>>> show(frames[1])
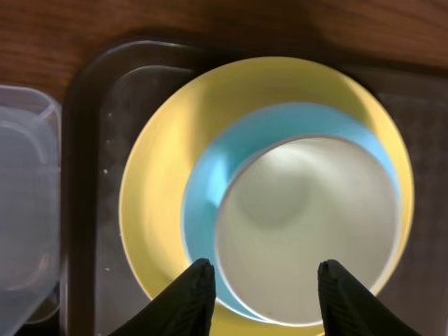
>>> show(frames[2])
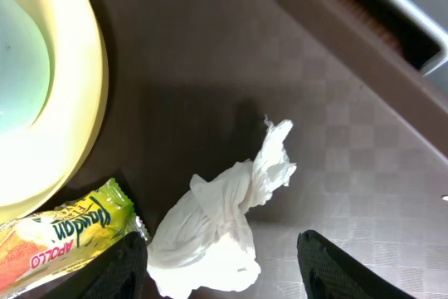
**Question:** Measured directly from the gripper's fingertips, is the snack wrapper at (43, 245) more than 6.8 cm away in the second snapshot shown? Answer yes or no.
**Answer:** yes

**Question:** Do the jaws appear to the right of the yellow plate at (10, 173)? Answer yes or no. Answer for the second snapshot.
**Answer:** yes

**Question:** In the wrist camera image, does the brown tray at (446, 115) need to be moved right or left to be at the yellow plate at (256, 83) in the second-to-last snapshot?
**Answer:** left

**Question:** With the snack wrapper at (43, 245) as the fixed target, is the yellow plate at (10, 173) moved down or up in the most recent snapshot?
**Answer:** down

